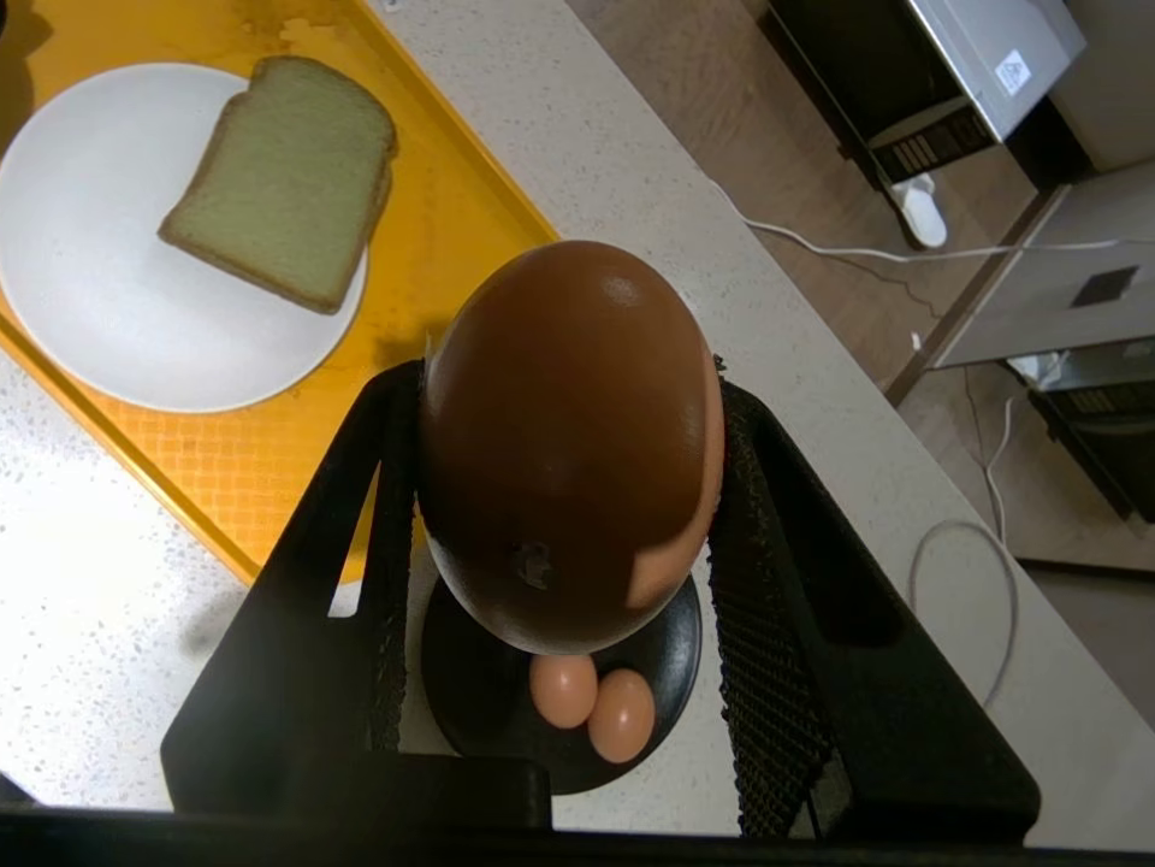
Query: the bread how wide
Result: 9.9 cm
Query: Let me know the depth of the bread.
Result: 43.6 cm
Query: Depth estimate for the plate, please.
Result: 43.6 cm
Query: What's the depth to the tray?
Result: 45.6 cm
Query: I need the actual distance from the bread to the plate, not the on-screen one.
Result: 11.9 cm
